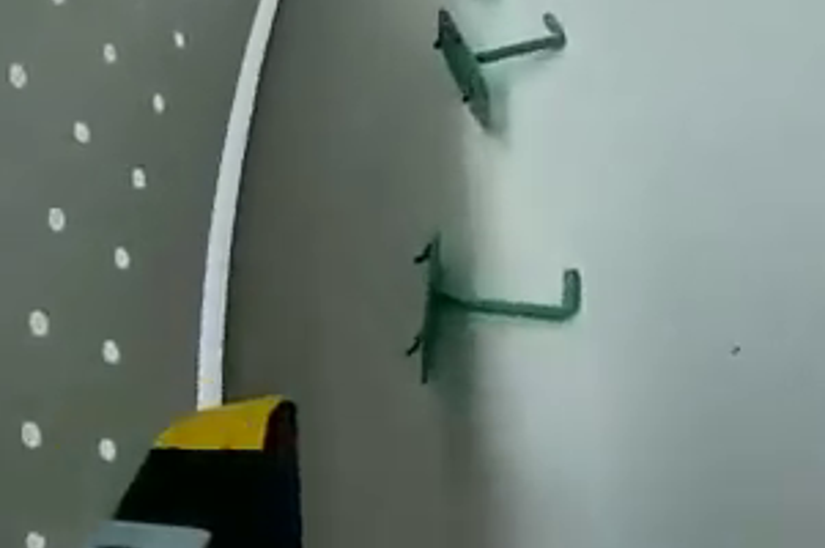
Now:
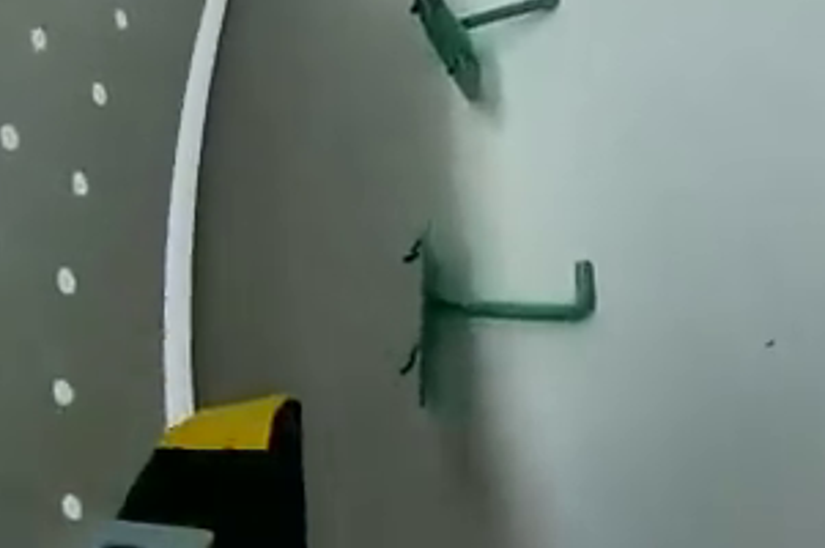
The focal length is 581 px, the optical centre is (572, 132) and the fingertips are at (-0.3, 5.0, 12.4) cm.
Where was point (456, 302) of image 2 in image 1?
[458, 299]
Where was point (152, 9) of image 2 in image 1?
[204, 34]
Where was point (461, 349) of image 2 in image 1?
[461, 341]
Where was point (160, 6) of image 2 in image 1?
[210, 33]
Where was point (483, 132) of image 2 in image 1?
[493, 153]
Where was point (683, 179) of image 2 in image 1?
[670, 199]
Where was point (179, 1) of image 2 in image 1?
[229, 29]
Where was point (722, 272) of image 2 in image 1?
[700, 283]
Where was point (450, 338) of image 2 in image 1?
[451, 331]
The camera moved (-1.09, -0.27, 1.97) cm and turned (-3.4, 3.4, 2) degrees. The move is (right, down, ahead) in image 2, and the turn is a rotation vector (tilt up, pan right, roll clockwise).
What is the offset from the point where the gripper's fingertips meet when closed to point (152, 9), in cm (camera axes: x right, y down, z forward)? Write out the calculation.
Match in image 1: (204, 34)
Lens distortion: too large to triangulate
Depth by eye: about 14.3 cm
Right of the camera: about -13.1 cm
Down from the camera: about -3.8 cm
Offset = (right, down, depth) - fingertips = (-13.1, -3.8, 14.3) - (-0.3, 5.0, 12.4) = (-12.8, -8.8, 1.9) cm
If I closed now, would that point be between the fingertips? no
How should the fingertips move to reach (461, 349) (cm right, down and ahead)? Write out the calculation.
Match in image 1: (461, 341)
Lens distortion: small
With the camera's turn undone = (461, 341) rotated by (3.4, -3.4, -2) degrees = (434, 309)
Parallax in y = 309 - 349 = -40 px
Pixels from centre = 309 - 132 = 177 px
Depth = (focal length * move down - pixels from centre * move ahead) / parallax = (581 * (-0.27) - 177 * 1.97) / (-40) = (-156.87 - 348.69) / (-40) = -505.56 / (-40) = 12.6 cm
Right of the camera: about -2.6 cm
Down from the camera: about 5.0 cm
Offset = (right, down, depth) - fingertips = (-2.6, 5.0, 12.6) - (-0.3, 5.0, 12.4) = (-2.3, 0.0, 0.2) cm
If I closed now, would that point be between the fingertips? maybe
